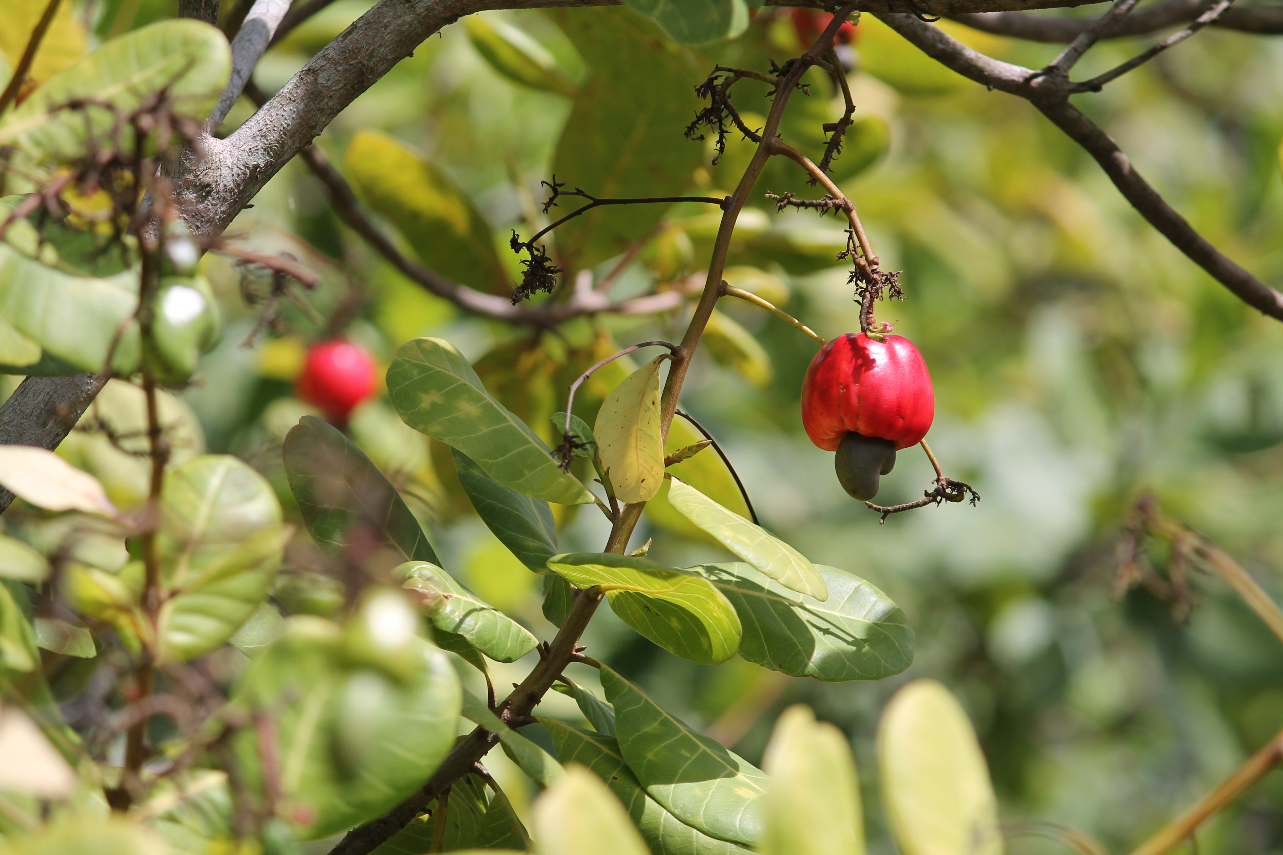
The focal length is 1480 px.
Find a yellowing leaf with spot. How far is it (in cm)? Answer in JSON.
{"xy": [633, 435], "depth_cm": 61.2}
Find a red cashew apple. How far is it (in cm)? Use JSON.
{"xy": [866, 405], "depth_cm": 67.1}
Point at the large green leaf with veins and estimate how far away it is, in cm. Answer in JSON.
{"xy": [815, 626], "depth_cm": 65.7}
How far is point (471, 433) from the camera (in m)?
0.61
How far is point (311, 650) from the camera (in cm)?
46.5
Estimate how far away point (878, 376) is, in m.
0.67
